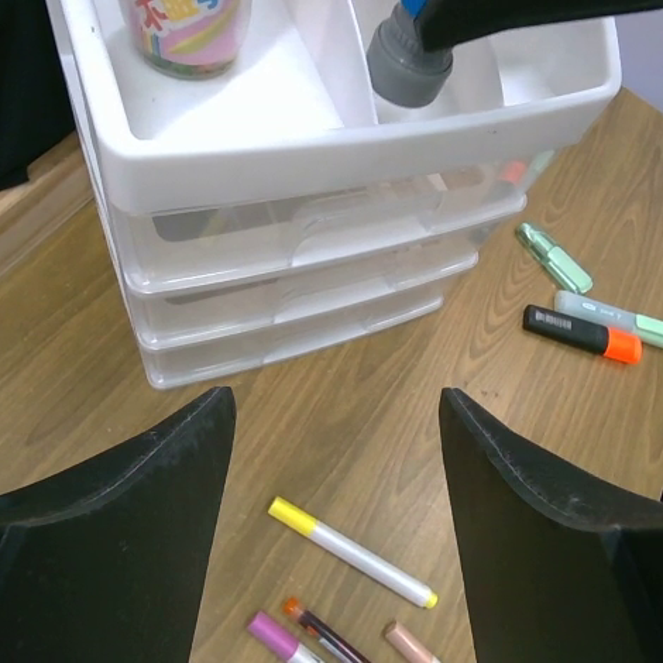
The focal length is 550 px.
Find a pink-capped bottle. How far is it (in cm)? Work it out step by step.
Pixel: (188, 28)
Edges: (129, 31), (246, 31)
Apparent size = 246 - 129 = 117 px
Physical size: about 4.4 cm
Distance from the camera = focal length * physical size / apparent size = 550 * 4.4 / 117 = 20.7 cm
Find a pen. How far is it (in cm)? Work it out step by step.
Pixel: (391, 577)
Edges: (272, 505), (435, 604)
Apparent size = sqrt((435 - 272)^2 + (604 - 505)^2) = 191 px
Physical size: about 12.1 cm
Distance from the camera = focal length * physical size / apparent size = 550 * 12.1 / 191 = 34.8 cm
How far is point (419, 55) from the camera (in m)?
0.198
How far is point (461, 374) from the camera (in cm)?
43.7
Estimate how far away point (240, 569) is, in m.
0.338
